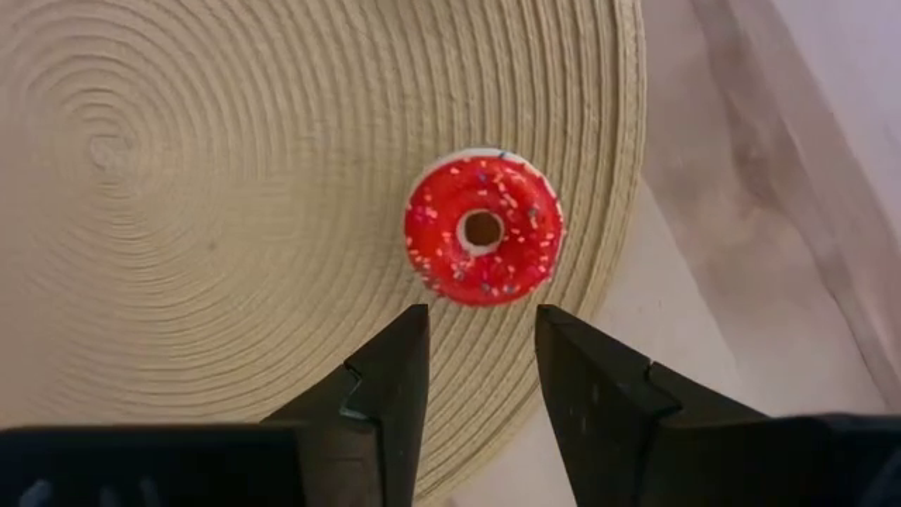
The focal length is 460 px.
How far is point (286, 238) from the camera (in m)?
0.169
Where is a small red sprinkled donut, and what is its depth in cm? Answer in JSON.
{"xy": [483, 220], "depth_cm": 13.6}
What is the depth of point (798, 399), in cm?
16.4
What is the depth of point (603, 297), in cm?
16.2
